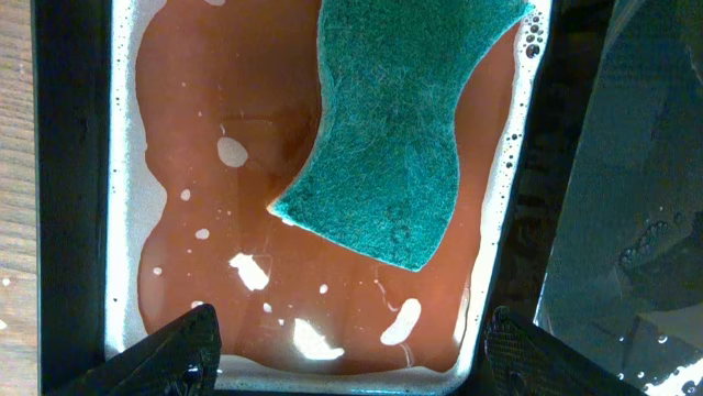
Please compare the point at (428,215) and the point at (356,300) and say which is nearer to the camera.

the point at (428,215)

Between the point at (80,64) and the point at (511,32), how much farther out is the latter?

1.3 inches

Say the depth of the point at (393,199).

5.3 inches

